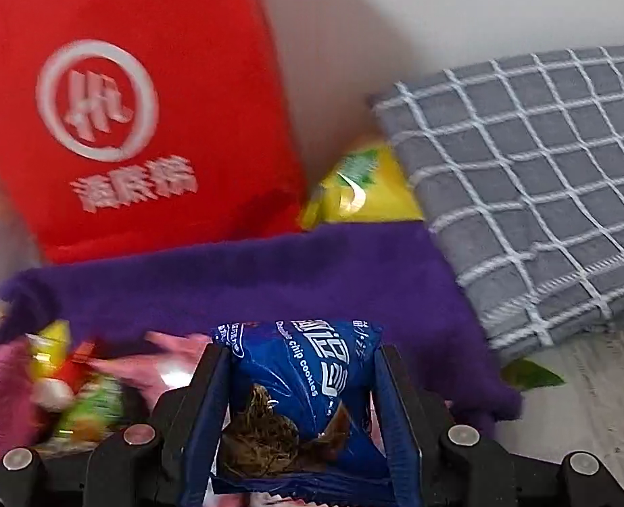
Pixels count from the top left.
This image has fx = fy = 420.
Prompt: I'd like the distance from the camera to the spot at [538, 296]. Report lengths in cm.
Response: 20.0 cm.

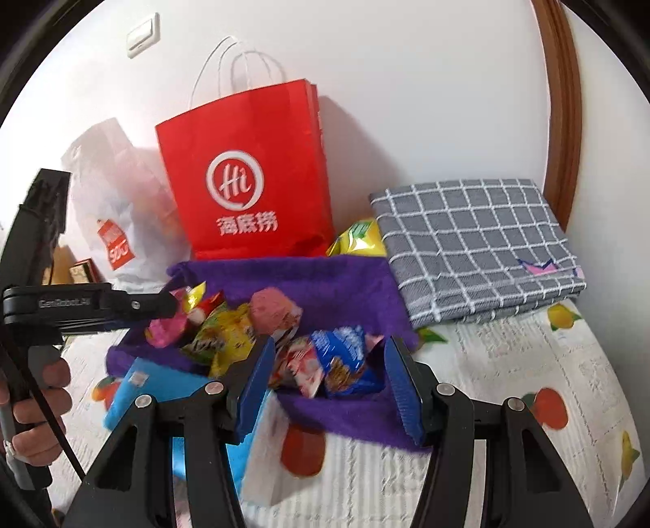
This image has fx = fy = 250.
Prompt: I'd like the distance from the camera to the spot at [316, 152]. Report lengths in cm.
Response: 28.2 cm.

